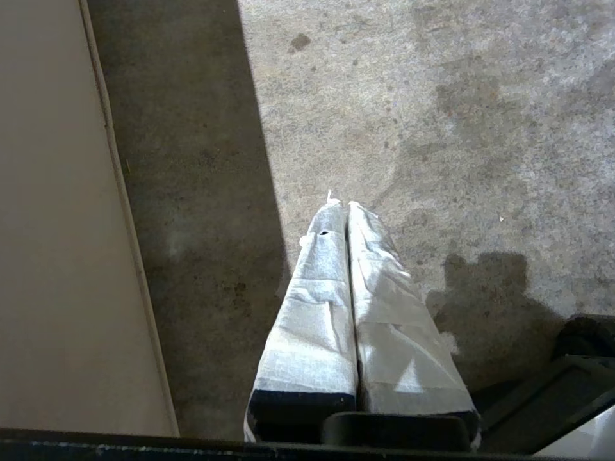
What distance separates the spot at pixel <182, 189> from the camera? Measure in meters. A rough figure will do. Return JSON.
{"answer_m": 0.56}
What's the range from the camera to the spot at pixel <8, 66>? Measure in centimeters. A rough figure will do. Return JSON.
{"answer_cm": 26}
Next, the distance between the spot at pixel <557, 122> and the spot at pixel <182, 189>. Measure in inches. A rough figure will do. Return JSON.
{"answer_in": 20}
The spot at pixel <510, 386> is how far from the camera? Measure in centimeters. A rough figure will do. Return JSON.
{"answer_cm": 55}
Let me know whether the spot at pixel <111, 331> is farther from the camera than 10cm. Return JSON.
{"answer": true}
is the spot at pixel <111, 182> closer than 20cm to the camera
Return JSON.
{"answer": false}
